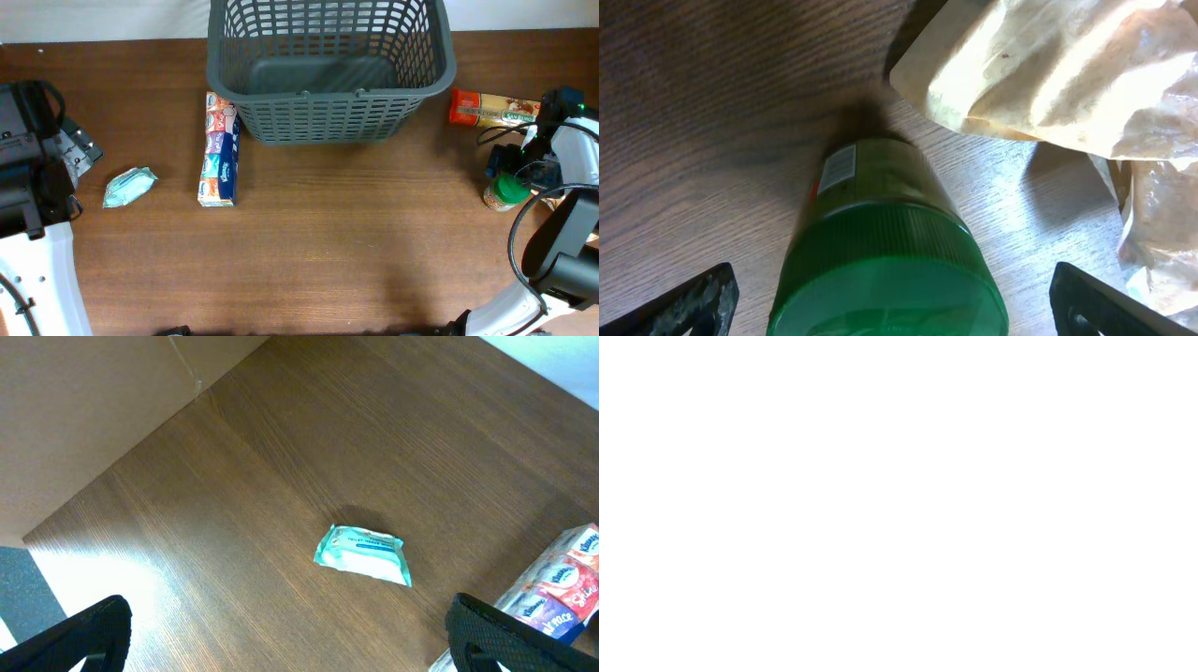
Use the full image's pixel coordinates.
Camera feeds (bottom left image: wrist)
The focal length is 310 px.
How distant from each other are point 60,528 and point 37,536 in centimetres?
4.1

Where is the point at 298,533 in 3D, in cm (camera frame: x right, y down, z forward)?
(-0.3, 4.2, 45.4)

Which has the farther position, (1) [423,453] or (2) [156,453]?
(2) [156,453]

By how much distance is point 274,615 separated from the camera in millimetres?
424

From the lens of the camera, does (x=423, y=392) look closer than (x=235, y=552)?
No

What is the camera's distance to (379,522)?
0.447 meters

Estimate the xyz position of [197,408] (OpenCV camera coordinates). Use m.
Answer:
(-0.183, -0.170, 0.537)

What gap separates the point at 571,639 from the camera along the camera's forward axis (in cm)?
32.7

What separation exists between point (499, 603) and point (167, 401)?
58.0 cm

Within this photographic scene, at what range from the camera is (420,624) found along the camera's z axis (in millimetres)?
401

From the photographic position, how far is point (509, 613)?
14.26 inches

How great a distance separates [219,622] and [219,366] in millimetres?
426

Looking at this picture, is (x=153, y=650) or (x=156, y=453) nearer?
(x=153, y=650)

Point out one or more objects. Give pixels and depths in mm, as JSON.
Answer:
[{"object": "teal wipes packet", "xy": [364, 552], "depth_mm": 388}]

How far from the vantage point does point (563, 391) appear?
0.478 metres

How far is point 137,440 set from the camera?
52.3 centimetres

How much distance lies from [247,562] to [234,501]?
3.92 inches

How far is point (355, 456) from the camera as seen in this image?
481mm
